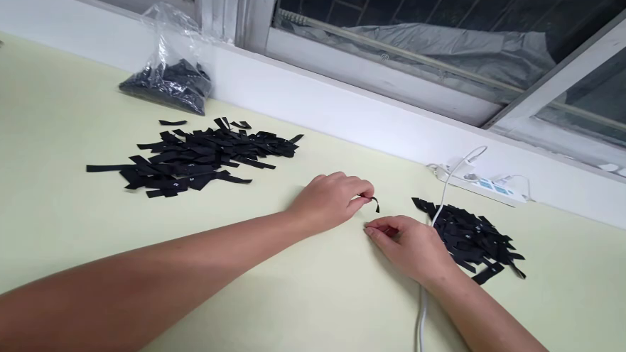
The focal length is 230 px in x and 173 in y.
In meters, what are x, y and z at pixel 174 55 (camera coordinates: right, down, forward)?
(-0.303, -0.347, 0.521)

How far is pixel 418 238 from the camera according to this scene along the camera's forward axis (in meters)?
0.28

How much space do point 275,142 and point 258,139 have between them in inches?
1.61

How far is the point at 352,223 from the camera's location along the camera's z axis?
1.157ft

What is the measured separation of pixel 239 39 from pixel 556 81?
2.339ft

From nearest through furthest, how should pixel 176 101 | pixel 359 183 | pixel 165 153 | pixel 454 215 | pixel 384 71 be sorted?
pixel 359 183 → pixel 165 153 → pixel 454 215 → pixel 176 101 → pixel 384 71

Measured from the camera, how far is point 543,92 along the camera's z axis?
50.8 centimetres

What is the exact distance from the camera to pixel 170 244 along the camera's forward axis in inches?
7.77

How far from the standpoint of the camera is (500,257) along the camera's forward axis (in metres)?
0.38

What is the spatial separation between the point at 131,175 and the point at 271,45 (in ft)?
1.75

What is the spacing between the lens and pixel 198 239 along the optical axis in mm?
210

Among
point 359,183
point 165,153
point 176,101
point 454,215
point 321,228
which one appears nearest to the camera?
point 321,228

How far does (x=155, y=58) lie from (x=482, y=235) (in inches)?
29.37

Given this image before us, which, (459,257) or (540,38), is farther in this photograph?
(540,38)

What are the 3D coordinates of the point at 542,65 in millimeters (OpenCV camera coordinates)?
(628, -400, 648)

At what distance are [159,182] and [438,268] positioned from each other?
381 millimetres

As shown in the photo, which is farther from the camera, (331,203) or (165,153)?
(165,153)

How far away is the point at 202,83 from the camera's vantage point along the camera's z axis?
52.0 centimetres

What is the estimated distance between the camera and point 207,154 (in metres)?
0.37

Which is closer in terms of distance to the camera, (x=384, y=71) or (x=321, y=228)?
(x=321, y=228)

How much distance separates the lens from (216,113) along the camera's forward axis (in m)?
0.54

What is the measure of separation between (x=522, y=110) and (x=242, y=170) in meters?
0.66

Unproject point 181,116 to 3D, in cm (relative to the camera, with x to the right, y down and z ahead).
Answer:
(-26.9, -16.1, 47.6)
